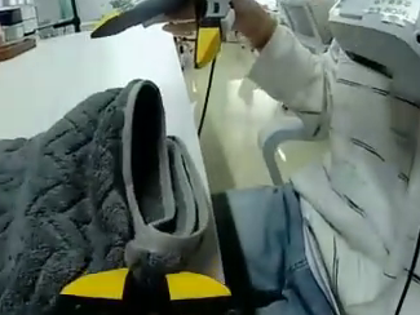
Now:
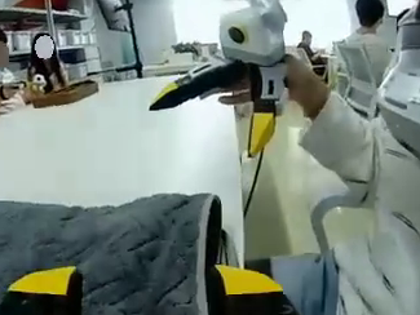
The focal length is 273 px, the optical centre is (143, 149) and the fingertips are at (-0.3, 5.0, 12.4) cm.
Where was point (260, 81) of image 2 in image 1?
[205, 5]
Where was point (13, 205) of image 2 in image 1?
out of view
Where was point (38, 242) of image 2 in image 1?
out of view
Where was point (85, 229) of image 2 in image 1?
[32, 154]
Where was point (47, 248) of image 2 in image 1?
out of view
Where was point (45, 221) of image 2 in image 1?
out of view
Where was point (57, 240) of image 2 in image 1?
[3, 171]
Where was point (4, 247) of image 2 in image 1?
out of view
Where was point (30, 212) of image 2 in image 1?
out of view
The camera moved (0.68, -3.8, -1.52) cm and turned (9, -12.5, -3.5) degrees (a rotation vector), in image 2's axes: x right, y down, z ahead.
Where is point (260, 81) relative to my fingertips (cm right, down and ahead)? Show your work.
Match in image 1: (205, 5)
Lens distortion: too large to triangulate
Estimated depth ≈ 29.9 cm
Right of the camera ≈ 14.0 cm
Down from the camera ≈ -8.1 cm
From the fingertips = (right, down, depth) − fingertips = (14.0, -8.1, 29.9) − (-0.3, 5.0, 12.4) = (14.3, -13.1, 17.5) cm
Between the fingers? no
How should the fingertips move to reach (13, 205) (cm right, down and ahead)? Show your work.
Match in image 1: out of view, so can't triangulate
Estimated depth ≈ 31.8 cm
Right of the camera ≈ -16.8 cm
Down from the camera ≈ 7.2 cm
From the fingertips = (right, down, depth) − fingertips = (-16.8, 7.2, 31.8) − (-0.3, 5.0, 12.4) = (-16.5, 2.2, 19.4) cm
Between the fingers? no
